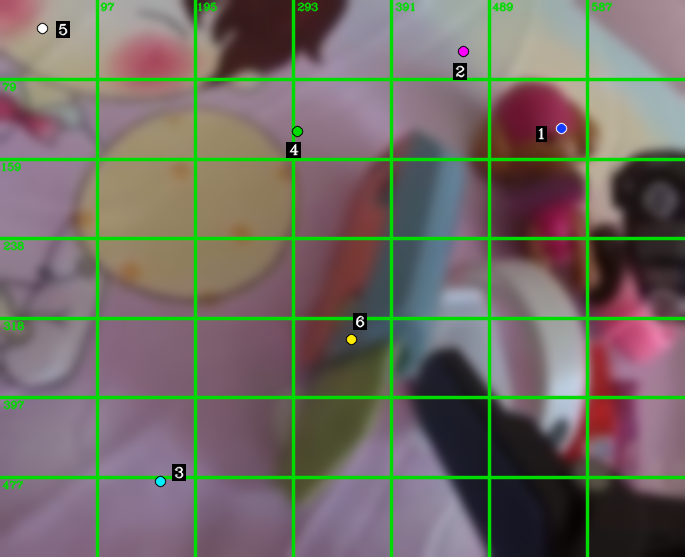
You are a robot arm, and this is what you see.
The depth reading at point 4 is 181 millimetres.
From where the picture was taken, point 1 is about 192 millimetres away.
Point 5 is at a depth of 154 millimetres.
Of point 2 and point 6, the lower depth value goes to point 6.
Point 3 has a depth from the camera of 128 millimetres.
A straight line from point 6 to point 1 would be 116 millimetres long.
